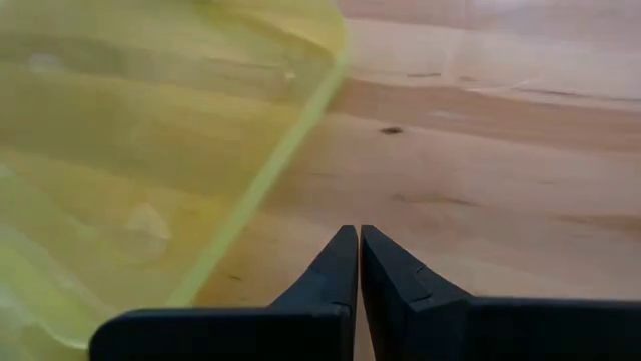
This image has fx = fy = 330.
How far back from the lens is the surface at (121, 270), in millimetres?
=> The surface at (121, 270) sits about 130 millimetres away.
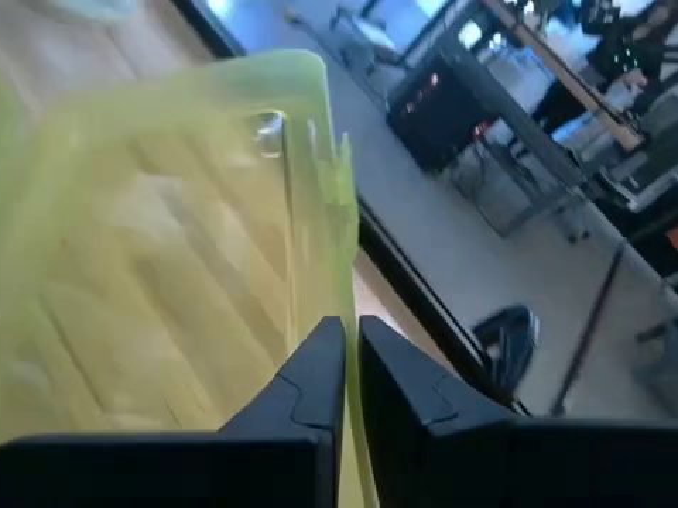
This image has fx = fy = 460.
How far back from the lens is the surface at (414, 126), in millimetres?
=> The surface at (414, 126) sits about 2669 millimetres away.
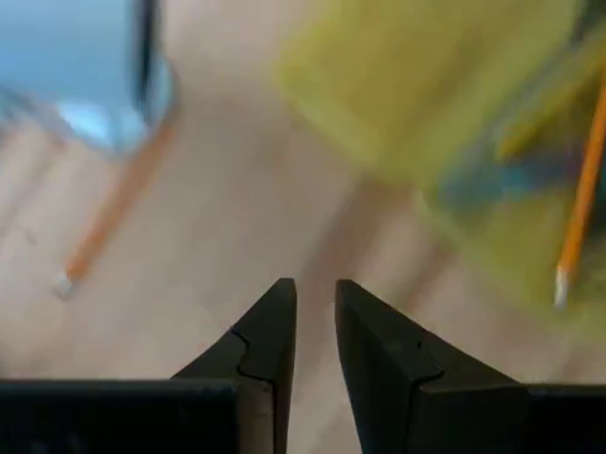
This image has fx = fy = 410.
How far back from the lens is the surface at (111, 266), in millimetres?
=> The surface at (111, 266) sits about 327 millimetres away.
